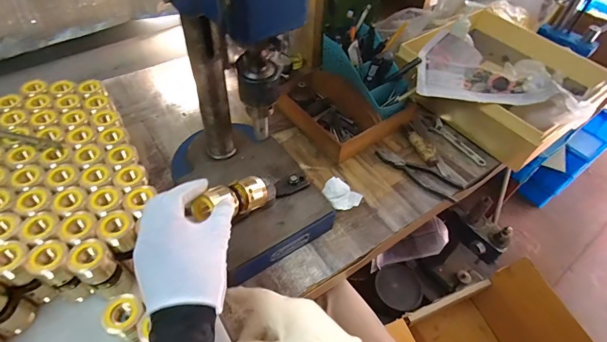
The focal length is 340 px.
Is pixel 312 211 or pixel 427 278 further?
pixel 427 278

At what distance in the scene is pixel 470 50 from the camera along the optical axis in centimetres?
65.9

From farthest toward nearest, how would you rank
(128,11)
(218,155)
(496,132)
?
(128,11)
(496,132)
(218,155)

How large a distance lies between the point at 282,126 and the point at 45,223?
39.9cm

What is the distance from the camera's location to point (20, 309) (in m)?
0.402

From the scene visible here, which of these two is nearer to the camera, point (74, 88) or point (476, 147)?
point (74, 88)

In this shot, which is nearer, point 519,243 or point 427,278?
point 427,278

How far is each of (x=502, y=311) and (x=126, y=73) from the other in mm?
1019

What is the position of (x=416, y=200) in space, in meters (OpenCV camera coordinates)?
(0.187, 0.048, 0.566)

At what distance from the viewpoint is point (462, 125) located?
2.147 feet

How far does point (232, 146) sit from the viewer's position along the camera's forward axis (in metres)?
0.544

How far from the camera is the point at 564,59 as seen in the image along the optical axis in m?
0.700

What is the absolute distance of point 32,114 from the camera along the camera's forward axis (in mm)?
512

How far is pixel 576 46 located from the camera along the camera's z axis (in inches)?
41.56

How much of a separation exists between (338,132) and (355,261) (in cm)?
24.9

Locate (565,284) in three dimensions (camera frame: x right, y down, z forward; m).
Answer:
(1.023, 0.445, 1.344)

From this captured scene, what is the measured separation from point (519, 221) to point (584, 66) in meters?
0.917

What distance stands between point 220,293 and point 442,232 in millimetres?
1070

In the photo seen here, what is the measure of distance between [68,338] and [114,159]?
22.4 cm

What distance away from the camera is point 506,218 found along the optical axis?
4.565 ft

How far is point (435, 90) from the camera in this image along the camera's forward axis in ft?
1.945

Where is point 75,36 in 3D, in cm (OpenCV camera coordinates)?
(-43.3, -25.6, 65.1)

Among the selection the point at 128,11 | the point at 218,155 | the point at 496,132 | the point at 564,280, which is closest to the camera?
the point at 218,155
